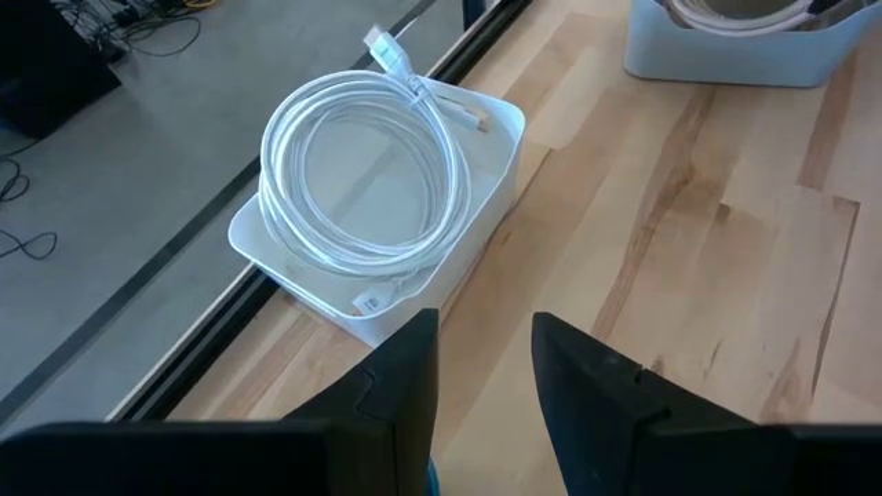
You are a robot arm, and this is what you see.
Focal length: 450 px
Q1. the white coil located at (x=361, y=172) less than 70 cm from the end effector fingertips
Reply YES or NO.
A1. YES

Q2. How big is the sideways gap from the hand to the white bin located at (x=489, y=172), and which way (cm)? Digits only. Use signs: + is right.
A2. +2.3

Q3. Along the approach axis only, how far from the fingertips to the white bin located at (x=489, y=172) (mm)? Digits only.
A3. 243

